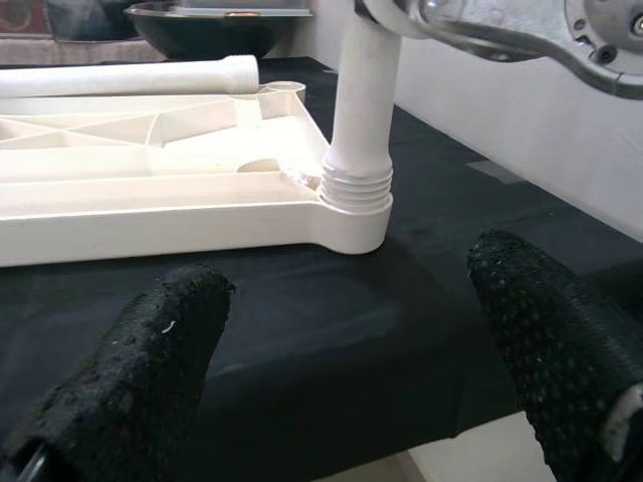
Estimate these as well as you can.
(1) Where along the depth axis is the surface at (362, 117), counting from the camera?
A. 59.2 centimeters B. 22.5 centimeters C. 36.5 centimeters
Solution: B
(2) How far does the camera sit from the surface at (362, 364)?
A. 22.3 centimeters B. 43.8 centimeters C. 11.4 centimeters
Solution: A
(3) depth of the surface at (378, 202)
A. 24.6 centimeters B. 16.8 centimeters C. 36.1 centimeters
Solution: A
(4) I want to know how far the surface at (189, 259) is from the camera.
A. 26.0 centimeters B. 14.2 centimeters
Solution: A
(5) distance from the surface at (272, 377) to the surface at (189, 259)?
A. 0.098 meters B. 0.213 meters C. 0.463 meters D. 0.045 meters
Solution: A
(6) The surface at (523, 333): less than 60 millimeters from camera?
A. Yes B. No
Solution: B
